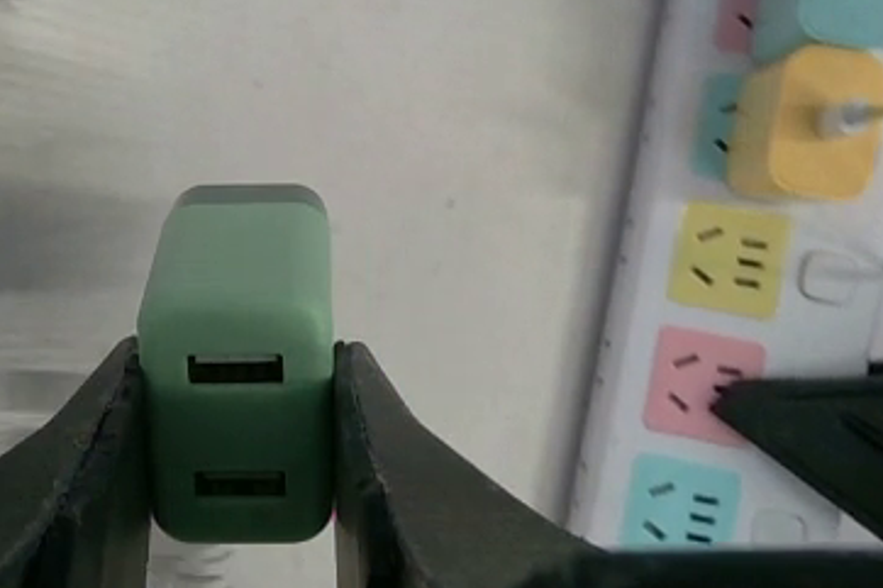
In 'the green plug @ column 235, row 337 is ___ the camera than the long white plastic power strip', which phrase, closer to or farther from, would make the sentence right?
Closer to

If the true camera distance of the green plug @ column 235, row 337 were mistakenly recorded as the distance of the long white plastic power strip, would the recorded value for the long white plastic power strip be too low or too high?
Too low

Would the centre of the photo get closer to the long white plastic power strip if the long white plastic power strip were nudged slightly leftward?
Yes

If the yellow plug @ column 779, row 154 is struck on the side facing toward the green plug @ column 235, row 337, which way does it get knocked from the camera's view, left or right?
Right

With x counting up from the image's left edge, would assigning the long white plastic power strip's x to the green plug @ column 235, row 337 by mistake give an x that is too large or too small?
Too large

